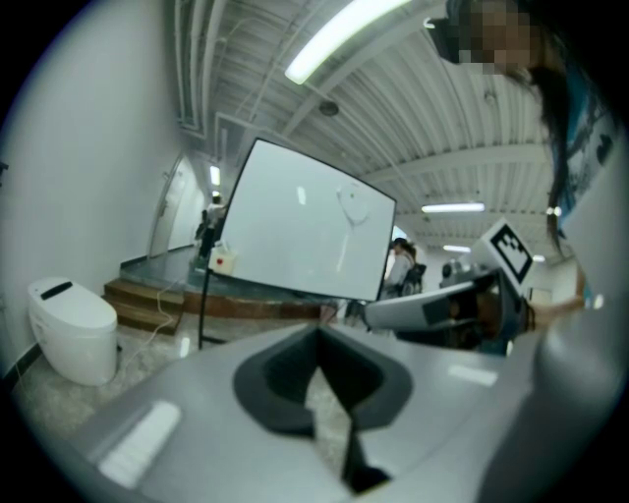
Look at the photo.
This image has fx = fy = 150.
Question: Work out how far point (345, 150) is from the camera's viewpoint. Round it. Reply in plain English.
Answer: Relative to the camera, point (345, 150) sits at a depth of 7 feet.

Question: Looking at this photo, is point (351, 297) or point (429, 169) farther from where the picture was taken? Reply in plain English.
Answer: Of point (351, 297) and point (429, 169), the camera is farther from point (429, 169).

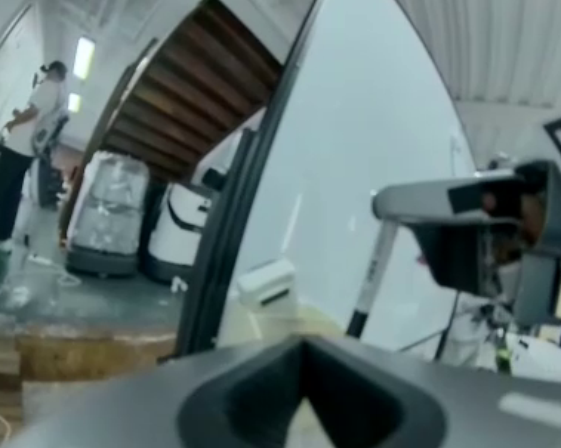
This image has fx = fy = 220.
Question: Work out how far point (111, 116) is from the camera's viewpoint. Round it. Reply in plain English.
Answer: Relative to the camera, point (111, 116) sits at a depth of 7 feet.

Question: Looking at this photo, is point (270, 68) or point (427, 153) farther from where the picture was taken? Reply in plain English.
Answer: Of point (270, 68) and point (427, 153), the camera is farther from point (270, 68).

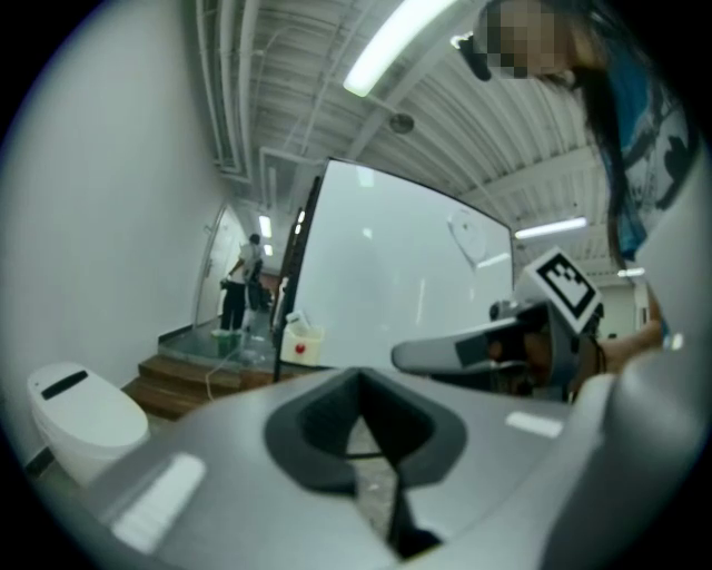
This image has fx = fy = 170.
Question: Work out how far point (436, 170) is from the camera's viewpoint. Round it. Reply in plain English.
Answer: Relative to the camera, point (436, 170) sits at a depth of 6 feet.

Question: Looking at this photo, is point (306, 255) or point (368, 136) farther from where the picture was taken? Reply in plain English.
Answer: Of point (306, 255) and point (368, 136), the camera is farther from point (368, 136).

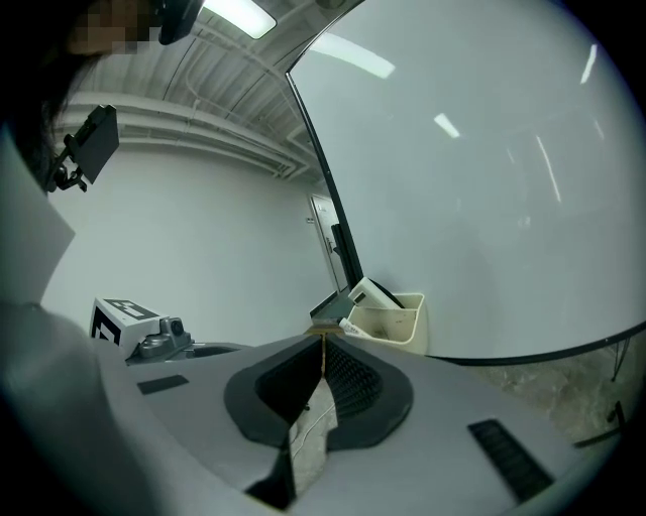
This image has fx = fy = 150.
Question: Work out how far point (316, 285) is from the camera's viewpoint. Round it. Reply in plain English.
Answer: Relative to the camera, point (316, 285) sits at a depth of 8 feet.

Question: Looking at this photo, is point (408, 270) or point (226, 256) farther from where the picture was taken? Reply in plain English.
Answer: Of point (408, 270) and point (226, 256), the camera is farther from point (226, 256).

